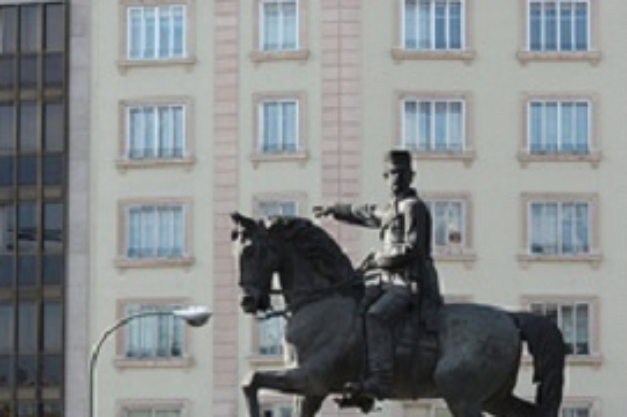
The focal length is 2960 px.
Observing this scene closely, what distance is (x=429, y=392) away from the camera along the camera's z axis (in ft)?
106

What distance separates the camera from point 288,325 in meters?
32.3

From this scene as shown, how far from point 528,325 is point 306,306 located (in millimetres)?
2485

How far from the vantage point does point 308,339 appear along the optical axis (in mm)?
32003

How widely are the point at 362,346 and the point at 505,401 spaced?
6.80 ft

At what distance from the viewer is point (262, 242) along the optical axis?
32158 millimetres

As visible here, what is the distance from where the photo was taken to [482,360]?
32257 mm

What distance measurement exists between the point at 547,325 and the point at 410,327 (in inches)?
65.0

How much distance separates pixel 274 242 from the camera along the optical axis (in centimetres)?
3222

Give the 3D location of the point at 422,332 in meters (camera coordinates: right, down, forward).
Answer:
(1.19, 1.35, 32.20)

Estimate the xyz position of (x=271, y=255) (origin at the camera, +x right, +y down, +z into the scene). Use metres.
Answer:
(-0.45, 0.52, 32.15)

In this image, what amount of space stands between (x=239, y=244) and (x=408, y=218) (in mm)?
1860

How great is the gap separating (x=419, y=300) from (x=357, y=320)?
2.51 ft

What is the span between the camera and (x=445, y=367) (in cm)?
3222

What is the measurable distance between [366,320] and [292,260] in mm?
1074

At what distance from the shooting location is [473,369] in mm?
32253

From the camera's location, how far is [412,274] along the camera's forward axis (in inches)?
1272

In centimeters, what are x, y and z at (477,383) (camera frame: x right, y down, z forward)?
(180, 191, 3228)
